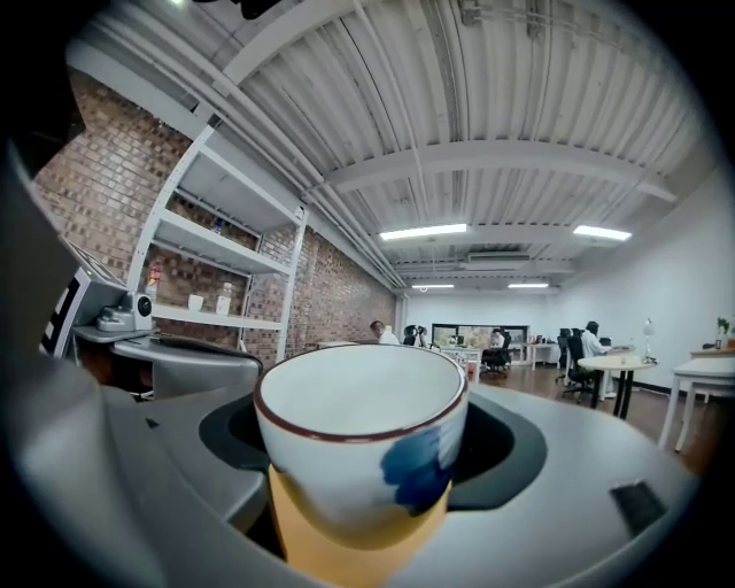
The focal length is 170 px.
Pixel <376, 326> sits 2.31m from the camera.
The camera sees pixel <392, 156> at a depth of 1.52m.
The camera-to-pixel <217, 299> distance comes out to 1.18m.
